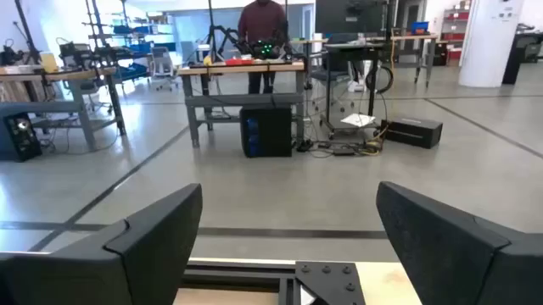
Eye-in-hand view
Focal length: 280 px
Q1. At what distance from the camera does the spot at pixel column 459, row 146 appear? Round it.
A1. around 84 inches

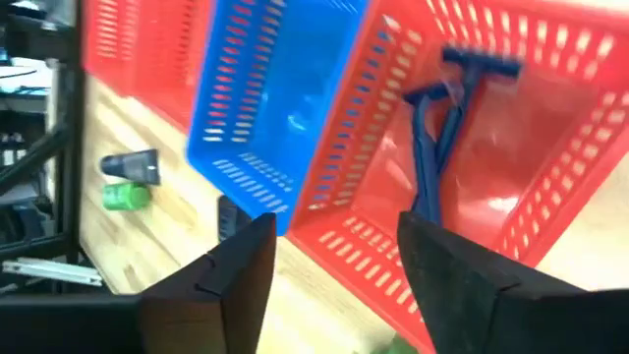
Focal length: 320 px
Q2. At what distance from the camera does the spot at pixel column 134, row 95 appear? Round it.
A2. around 12 inches

